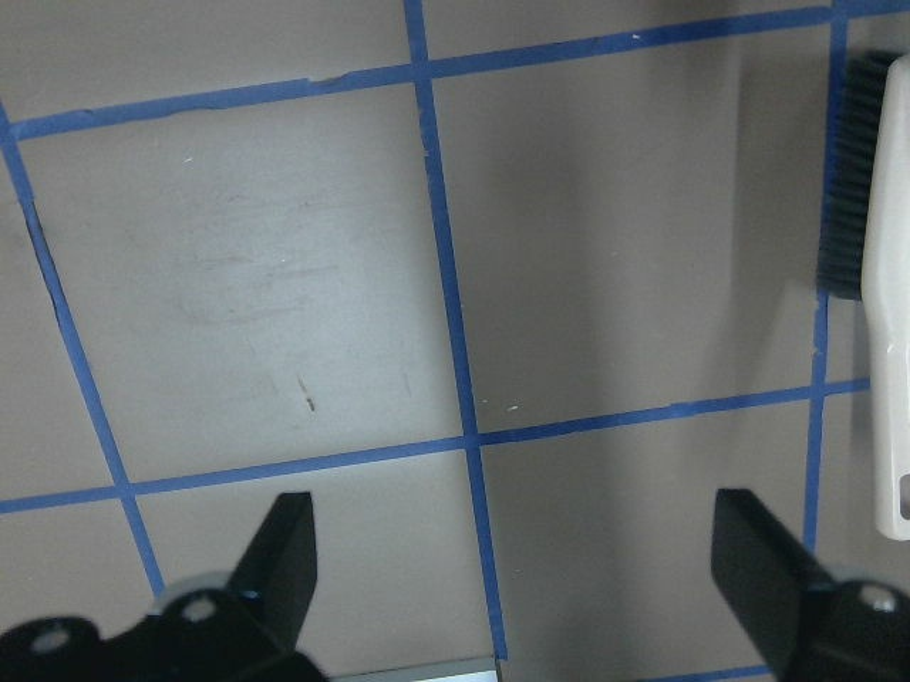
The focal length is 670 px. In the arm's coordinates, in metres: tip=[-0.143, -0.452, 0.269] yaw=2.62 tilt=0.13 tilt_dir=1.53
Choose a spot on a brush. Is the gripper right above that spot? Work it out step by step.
Brush: pixel (889, 284)
Spot straight below the gripper: (468, 267)
Offset right in the image: about 0.234 m
Offset up in the image: about -0.006 m
Image right, in the arm's axes = (cos(yaw), sin(yaw)) = (cos(2.62), sin(2.62)) = (-0.867, 0.498)
Image up, in the arm's axes = (-sin(yaw), cos(yaw)) = (-0.498, -0.867)
Move = offset right * image right + offset up * image up = 0.234 * (-0.867, 0.498) + (-0.006) * (-0.498, -0.867) = (-0.200, 0.122) m
Target = tip + move = (-0.143, -0.452) + (-0.200, 0.122) = (-0.343, -0.330) m
Distance to move = sqrt((-0.200)^2 + 0.122^2) = 0.234 m
Lined up (within 0.02 m)? 0.234 >= 0.02, so no
